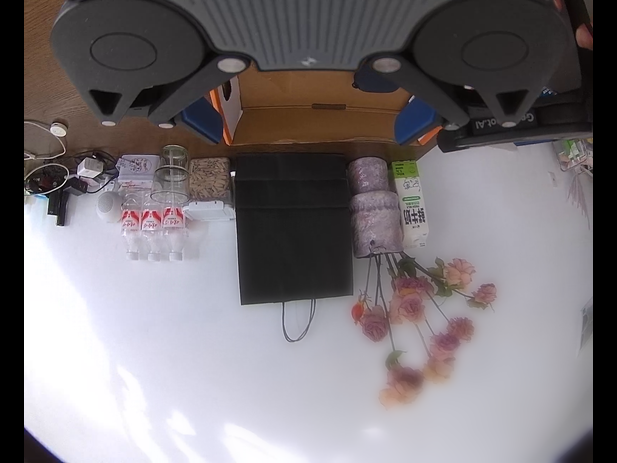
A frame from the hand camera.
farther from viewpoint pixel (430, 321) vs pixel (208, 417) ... pixel (430, 321)
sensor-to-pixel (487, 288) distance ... 52.6 centimeters
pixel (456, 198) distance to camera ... 80.8 centimeters
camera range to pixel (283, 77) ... 34.7 centimeters
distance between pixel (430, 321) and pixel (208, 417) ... 68.3 centimeters
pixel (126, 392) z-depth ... 45.7 centimeters
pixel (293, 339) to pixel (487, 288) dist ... 50.0 centimeters
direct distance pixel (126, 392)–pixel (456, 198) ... 119.9 centimeters
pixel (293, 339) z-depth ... 59.1 centimeters
